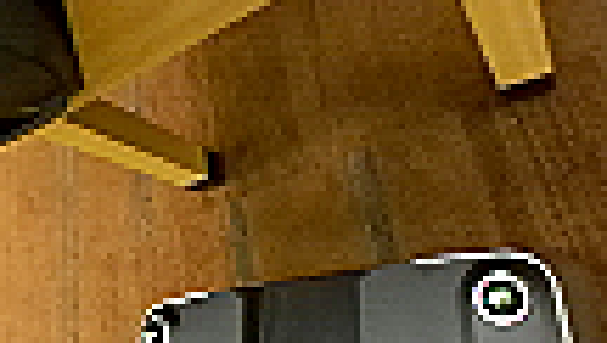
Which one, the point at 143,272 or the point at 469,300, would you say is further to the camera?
the point at 143,272

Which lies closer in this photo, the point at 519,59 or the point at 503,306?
the point at 503,306

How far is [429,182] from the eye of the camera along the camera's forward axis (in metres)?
0.922

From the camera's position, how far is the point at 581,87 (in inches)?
33.19

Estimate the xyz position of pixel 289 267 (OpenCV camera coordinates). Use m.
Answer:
(-0.029, 0.194, 1.019)

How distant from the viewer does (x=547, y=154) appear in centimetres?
84.0

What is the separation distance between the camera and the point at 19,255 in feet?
4.989

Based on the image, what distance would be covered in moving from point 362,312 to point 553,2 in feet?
2.060

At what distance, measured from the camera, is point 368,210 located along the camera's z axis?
3.165 feet

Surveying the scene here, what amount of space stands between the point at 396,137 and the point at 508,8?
0.351 metres

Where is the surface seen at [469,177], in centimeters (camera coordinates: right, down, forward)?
(28.1, 1.1, 89.1)

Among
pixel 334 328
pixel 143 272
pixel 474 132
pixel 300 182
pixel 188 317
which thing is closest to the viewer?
pixel 334 328

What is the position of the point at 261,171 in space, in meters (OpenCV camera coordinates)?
(-0.094, 0.001, 1.119)

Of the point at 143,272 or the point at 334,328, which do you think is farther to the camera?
the point at 143,272

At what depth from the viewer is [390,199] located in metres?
0.950

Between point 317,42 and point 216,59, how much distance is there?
0.295 metres

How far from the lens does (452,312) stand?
0.583 m

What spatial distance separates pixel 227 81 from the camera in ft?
4.096

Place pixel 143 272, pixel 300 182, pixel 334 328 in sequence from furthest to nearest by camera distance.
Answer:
pixel 143 272 > pixel 300 182 > pixel 334 328

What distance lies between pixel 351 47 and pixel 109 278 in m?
0.835

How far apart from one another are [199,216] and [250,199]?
14.9cm

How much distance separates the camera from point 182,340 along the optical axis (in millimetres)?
772

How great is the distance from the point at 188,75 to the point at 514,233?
88.0 centimetres
